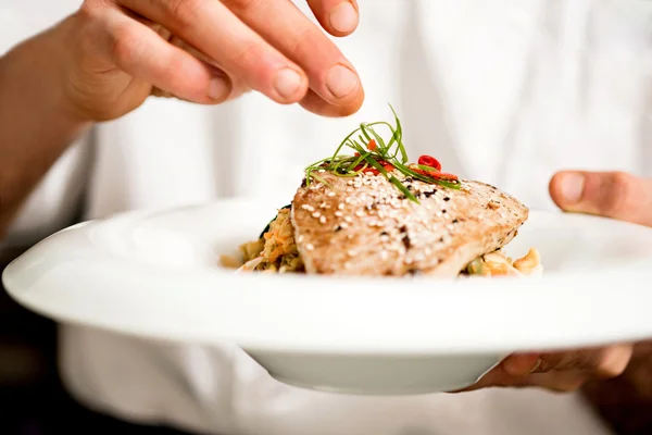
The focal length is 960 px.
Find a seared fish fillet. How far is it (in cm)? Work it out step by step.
Location: (400, 226)
Edge pixels: (293, 226), (522, 224)
Apparent size = √((522 − 293)² + (226 − 224)²) = 229 px
True size ≈ 10.5 cm
Depth = focal length × true size / apparent size = 960 × 10.5 / 229 = 44.0 cm
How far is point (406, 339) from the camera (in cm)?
33.8
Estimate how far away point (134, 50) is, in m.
0.458
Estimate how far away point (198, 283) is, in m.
0.356
